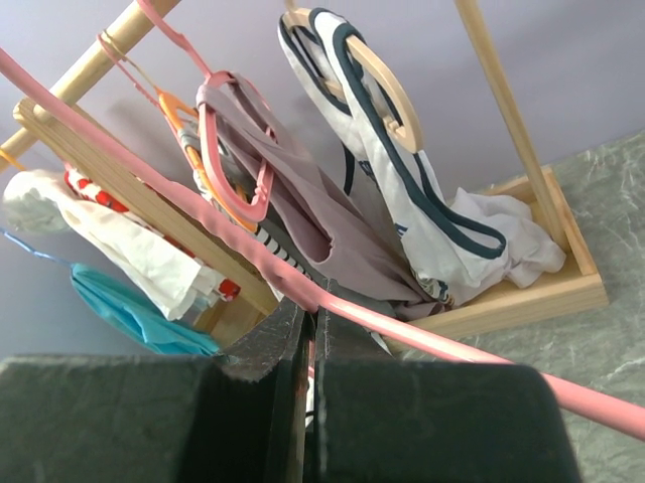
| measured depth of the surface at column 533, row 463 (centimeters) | 2.9 |
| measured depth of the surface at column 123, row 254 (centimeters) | 57.9 |
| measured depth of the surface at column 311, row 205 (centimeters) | 44.4 |
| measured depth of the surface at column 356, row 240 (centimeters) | 49.9 |
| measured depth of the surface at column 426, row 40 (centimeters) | 60.5 |
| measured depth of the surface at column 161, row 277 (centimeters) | 58.1 |
